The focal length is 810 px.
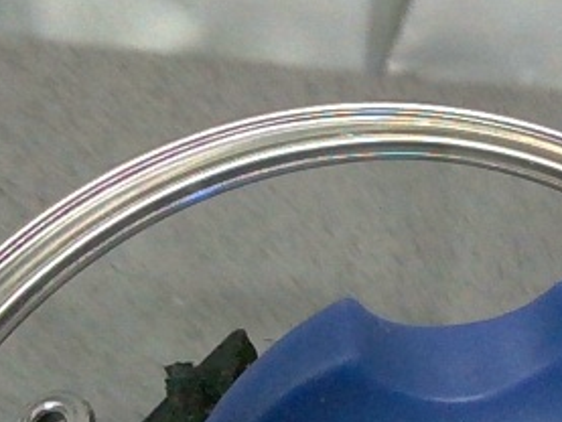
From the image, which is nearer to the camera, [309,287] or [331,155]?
[331,155]

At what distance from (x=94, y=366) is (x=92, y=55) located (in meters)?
0.164

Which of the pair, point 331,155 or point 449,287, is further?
point 449,287

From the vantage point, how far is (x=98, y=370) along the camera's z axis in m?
0.298

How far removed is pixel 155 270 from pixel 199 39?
0.131 m

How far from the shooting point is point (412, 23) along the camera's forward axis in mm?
380

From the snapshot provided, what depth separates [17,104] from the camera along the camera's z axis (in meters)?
0.375

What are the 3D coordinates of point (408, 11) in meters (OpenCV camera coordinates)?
(0.060, -0.094, 0.375)

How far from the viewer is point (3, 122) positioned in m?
0.367

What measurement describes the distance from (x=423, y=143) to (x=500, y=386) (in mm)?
74

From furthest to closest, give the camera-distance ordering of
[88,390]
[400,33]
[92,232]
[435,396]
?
[400,33] > [88,390] > [92,232] > [435,396]

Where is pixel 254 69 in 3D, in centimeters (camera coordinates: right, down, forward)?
(-1.2, -6.9, 40.2)

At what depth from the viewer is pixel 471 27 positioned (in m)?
0.380

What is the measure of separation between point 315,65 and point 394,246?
113 mm

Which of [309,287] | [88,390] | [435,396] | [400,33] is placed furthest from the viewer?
[400,33]

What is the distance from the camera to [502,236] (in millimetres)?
350

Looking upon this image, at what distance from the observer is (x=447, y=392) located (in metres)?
0.075

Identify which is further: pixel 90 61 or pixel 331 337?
pixel 90 61

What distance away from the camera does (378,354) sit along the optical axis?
7.5 cm

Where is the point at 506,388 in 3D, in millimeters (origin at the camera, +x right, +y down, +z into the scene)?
(21, 17, 74)

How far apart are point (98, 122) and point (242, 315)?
0.116 metres

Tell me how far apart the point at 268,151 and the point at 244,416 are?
72mm

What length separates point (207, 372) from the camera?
9.3 centimetres
